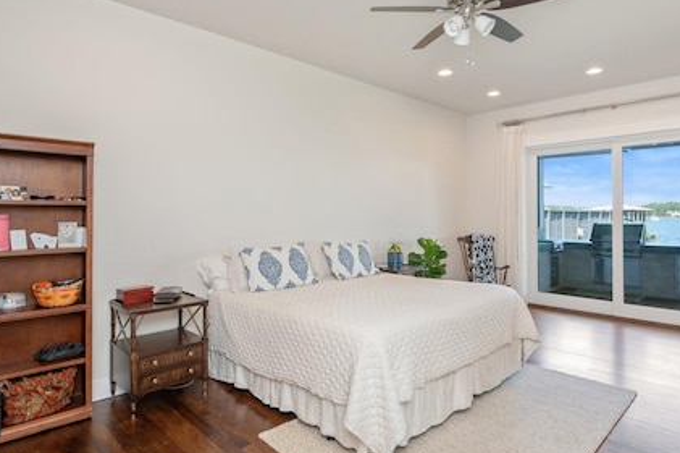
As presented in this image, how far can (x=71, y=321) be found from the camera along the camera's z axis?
2.96m

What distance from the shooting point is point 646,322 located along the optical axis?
506 cm

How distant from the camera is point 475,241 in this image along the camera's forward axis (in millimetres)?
5768

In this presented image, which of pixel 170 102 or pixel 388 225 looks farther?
pixel 388 225

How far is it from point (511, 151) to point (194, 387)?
501cm

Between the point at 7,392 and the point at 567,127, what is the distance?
6.24 metres

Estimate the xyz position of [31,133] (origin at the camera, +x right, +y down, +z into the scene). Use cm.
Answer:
(-202, -61, 284)

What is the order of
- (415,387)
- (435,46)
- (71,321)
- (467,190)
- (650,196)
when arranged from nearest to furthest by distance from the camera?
(415,387) < (71,321) < (435,46) < (650,196) < (467,190)

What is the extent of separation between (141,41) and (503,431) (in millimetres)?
3735

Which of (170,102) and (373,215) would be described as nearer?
(170,102)

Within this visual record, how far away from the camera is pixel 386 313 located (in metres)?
2.66

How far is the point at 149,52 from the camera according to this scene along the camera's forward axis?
332cm

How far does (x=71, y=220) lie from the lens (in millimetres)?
2981

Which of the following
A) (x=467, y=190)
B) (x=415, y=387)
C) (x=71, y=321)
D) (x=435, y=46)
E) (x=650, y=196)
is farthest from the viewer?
(x=467, y=190)

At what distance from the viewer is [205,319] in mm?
3022

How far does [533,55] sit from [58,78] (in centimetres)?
403

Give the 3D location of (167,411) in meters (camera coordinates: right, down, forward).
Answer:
(-1.15, 1.23, 2.87)

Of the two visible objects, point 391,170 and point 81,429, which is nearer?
point 81,429

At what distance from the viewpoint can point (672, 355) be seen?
393 centimetres

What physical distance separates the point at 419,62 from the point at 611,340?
139 inches

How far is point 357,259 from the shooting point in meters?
4.27

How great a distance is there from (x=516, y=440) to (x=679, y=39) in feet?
12.2

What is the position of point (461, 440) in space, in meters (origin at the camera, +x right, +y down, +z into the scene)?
(0.71, 1.25, 2.47)
